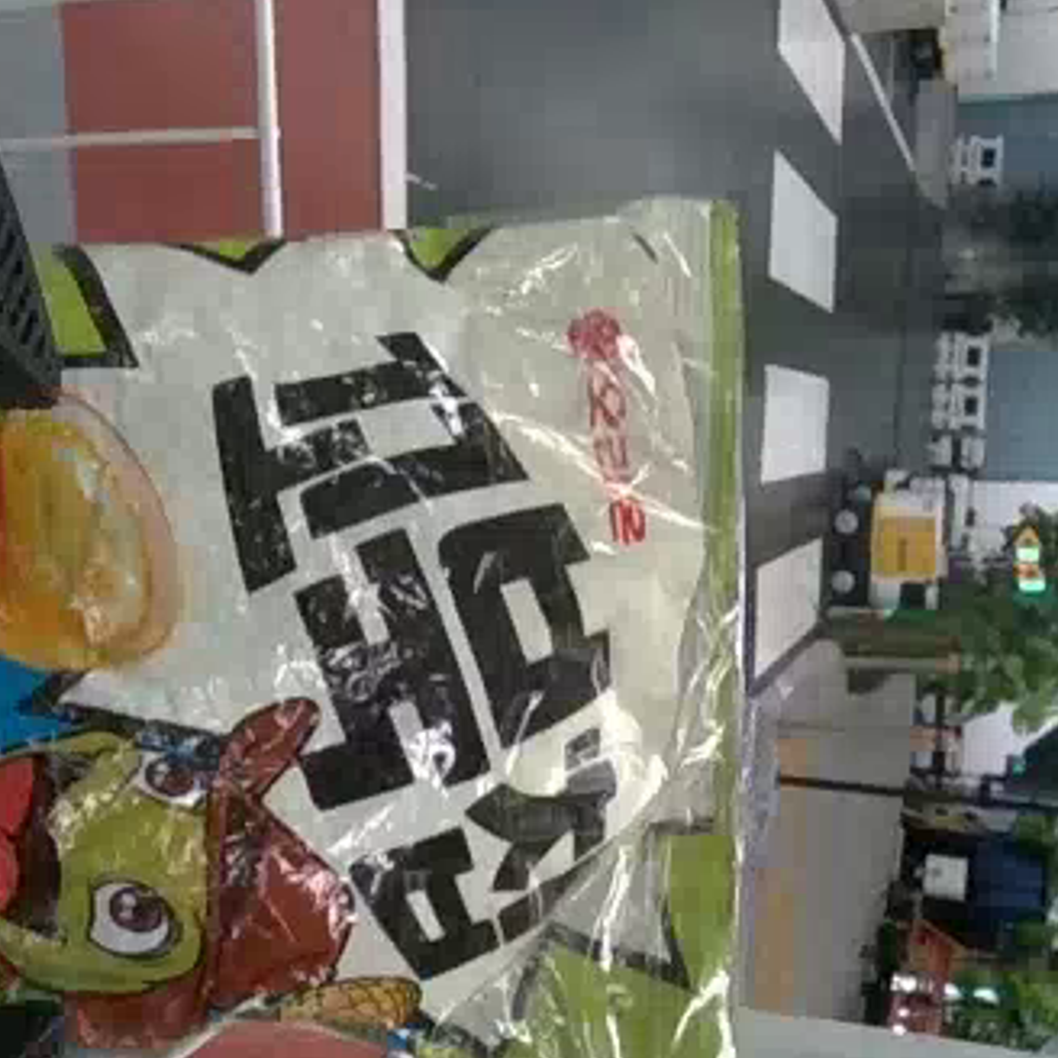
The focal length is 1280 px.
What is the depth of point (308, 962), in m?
0.18
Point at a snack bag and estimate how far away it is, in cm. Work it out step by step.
Position in the image: (288, 682)
Endpoints: (108, 248), (134, 1044)
Apparent size = sqrt((134 - 108)^2 + (1044 - 248)^2) = 796 px
Actual size: about 11.9 cm
Depth = focal length * actual size / apparent size = 1280 * 11.9 / 796 = 19.1 cm
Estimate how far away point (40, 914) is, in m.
0.17
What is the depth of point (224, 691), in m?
0.18
